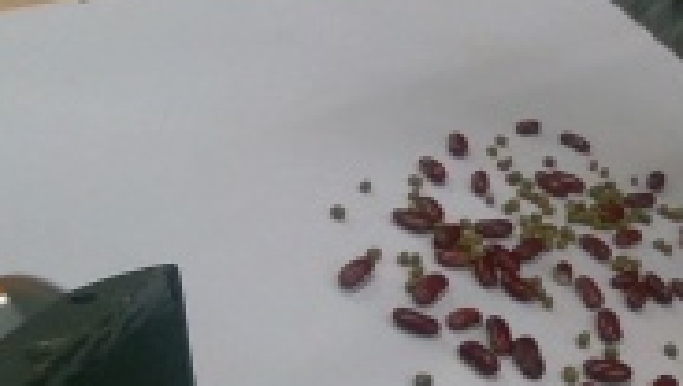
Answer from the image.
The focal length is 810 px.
Estimate the camera's range to the beans at (x=588, y=295). In inches, please. Tell me briefly. Roughly 11.0 inches.
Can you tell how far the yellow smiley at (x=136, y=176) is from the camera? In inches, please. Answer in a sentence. This photo doesn't show any yellow smiley.
Work out how far point (x=328, y=317) is from the camera's viewpoint. In inches, please. Tell me briefly. Roughly 10.5 inches.
